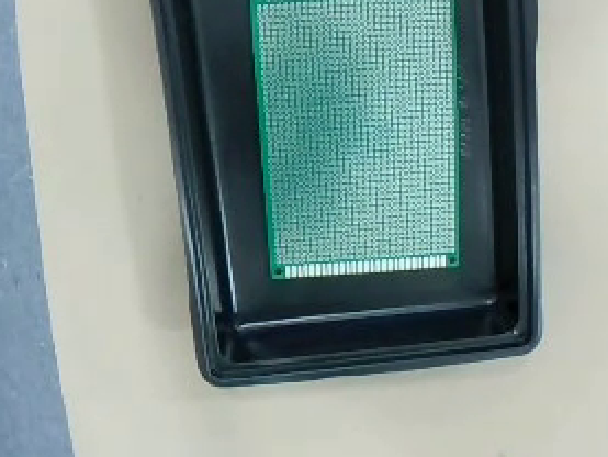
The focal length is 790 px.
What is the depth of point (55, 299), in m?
0.340
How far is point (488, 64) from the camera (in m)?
0.299
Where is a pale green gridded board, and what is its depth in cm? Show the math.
Pixel: (356, 58)
Opposite edges: (260, 133), (457, 121)
Size in the image = sqrt((457 - 260)^2 + (133 - 121)^2) = 197 px
Real size ≈ 7.9 cm
Depth = focal length * real size / size in the image = 790 * 7.9 / 197 = 31.7 cm
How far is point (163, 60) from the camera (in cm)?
27.5
